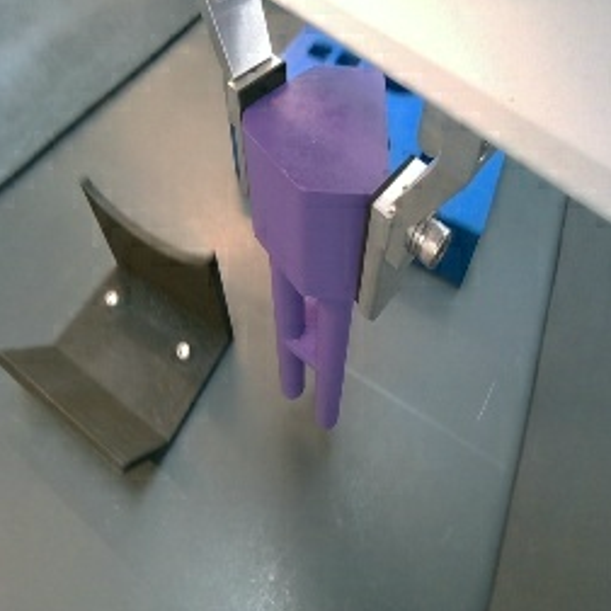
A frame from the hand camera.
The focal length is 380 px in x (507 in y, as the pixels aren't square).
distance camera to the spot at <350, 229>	5.0 inches
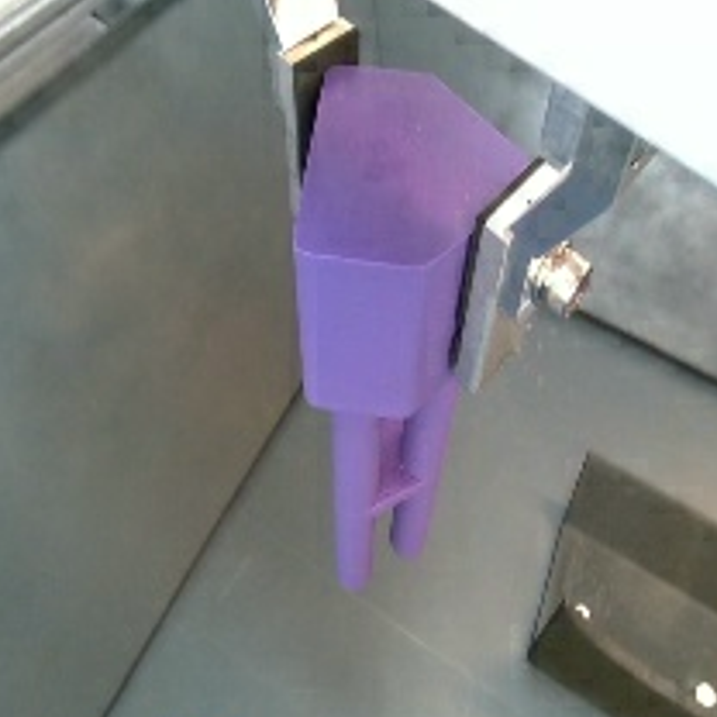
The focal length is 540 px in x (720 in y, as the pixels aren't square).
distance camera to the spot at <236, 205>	15.3 inches
